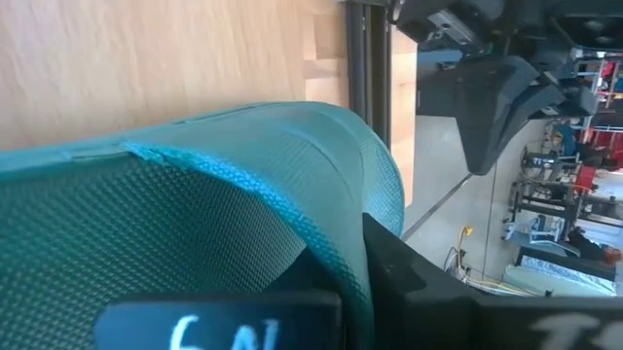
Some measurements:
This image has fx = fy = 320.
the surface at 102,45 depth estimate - 21.1 centimeters
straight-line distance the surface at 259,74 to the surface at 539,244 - 579.9 centimeters
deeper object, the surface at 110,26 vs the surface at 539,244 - the surface at 539,244
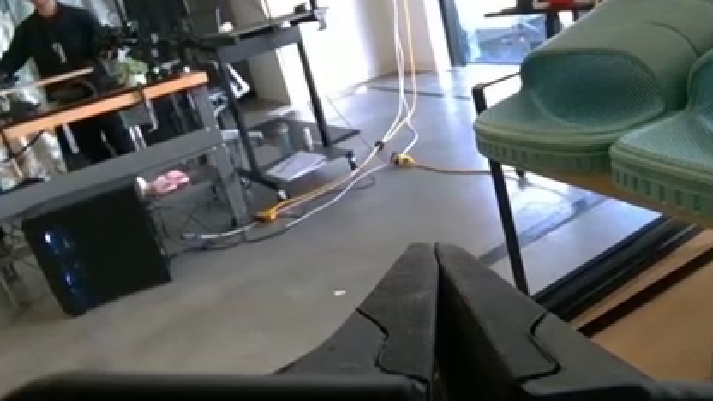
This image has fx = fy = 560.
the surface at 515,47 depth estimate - 407.0 centimeters
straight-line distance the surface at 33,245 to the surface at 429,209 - 171.3 centimeters
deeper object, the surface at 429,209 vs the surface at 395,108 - the surface at 395,108
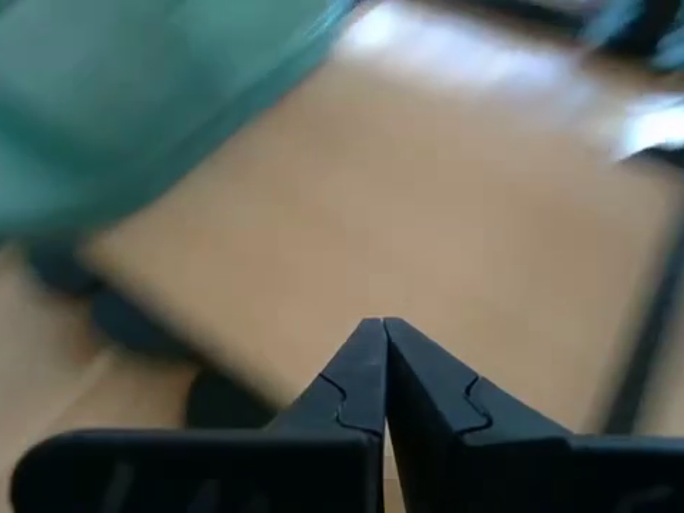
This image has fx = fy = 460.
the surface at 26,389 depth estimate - 29.6 centimeters
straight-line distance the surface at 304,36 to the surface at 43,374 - 28.0 centimeters
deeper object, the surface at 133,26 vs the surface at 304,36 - the surface at 304,36
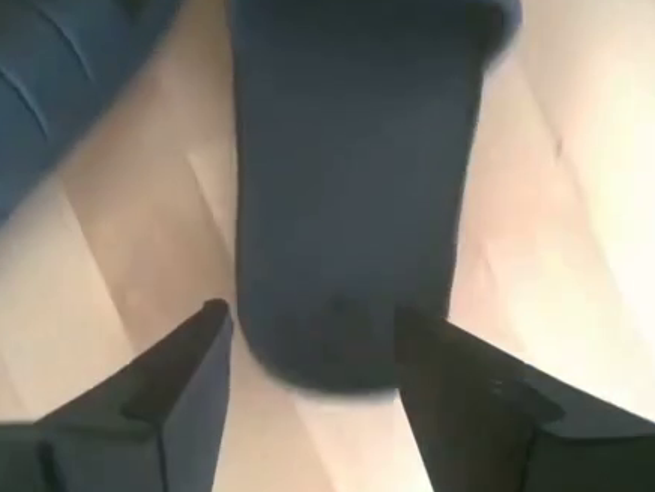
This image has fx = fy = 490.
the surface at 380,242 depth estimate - 18.9 centimeters
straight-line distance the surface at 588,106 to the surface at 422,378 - 17.2 centimeters
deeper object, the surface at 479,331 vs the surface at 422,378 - the surface at 479,331
